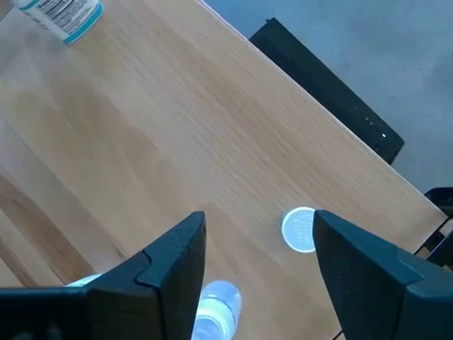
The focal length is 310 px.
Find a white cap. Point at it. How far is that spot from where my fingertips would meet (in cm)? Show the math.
Where the fingertips would meet: at (264, 223), depth ~ 10.9 cm
White cap: at (297, 222), depth ~ 17.9 cm
Ahead = object depth - fingertip depth = 17.9 - 10.9 = 7.0 cm
Right of the fingertips ~ 2.6 cm
Down from the fingertips ~ 1.1 cm
Straight-line distance = sqrt(ahead**2 + right**2 + down**2) = sqrt(7.0**2 + 2.6**2 + 1.1**2) = 7.5 cm
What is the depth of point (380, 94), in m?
1.205
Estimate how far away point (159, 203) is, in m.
0.252
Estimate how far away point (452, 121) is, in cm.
117.1
